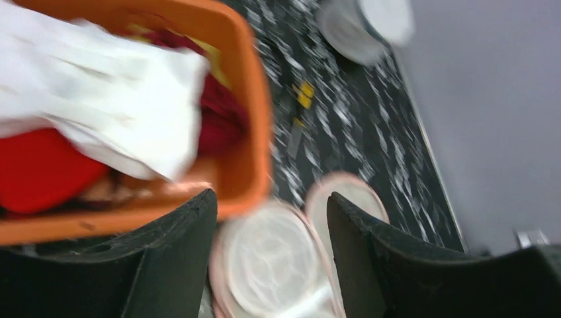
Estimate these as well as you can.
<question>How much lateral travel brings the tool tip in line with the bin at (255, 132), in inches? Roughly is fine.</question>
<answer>I need to move sideways to line up with the bin at (255, 132), and the move is 1 inch left.</answer>
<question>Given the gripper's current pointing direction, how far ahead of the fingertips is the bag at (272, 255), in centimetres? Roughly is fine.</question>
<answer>Measured along the approach axis, the fingertips are short of the bag at (272, 255) by 9 centimetres.</answer>
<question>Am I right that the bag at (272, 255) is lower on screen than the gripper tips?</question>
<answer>Yes.</answer>
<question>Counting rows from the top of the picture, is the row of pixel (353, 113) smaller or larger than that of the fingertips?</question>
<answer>The row number is smaller for pixel (353, 113).</answer>
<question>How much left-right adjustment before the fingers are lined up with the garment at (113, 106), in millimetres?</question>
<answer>To line the gripper up with the garment at (113, 106), it needs to move 168 millimetres left.</answer>
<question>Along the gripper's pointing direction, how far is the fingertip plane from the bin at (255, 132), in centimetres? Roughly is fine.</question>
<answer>Measured along the approach axis, the fingertips are short of the bin at (255, 132) by 18 centimetres.</answer>
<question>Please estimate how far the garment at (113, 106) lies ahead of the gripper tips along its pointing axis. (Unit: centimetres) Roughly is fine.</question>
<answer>Looking down the gripper's axis, the fingertips are behind the garment at (113, 106) by 15 centimetres.</answer>
